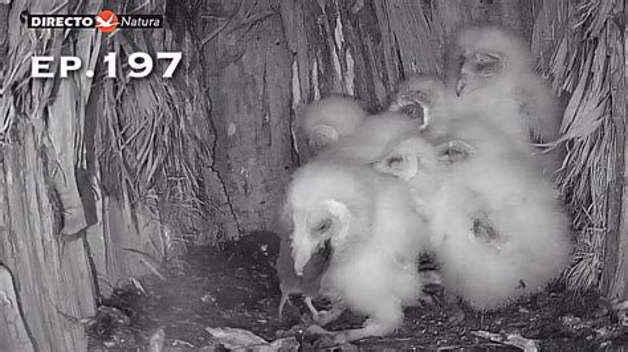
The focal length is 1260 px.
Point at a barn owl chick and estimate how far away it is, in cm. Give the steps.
Pixel: (486, 216)
Opposite edges: (418, 136), (541, 289)
Size in the image = √((541 − 418)² + (289 − 136)²) = 196 px
Physical size ≈ 27.0 cm
Depth = focal length × physical size ÷ size in the image = 1260 × 27.0 ÷ 196 = 173.6 cm
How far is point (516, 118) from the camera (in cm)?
175.7
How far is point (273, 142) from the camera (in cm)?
176.8
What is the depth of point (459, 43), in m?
1.770
